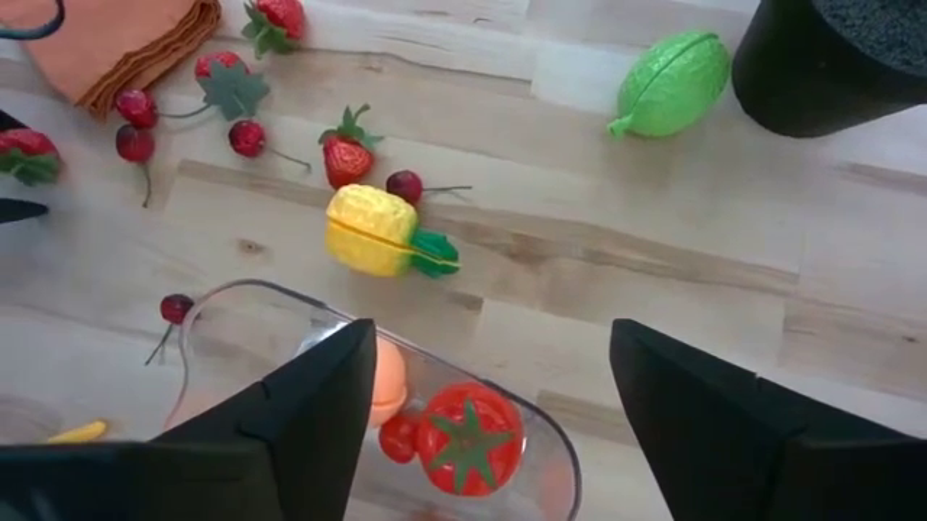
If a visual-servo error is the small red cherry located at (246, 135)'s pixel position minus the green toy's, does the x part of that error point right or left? left
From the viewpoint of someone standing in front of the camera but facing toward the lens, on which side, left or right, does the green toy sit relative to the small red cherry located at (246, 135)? left
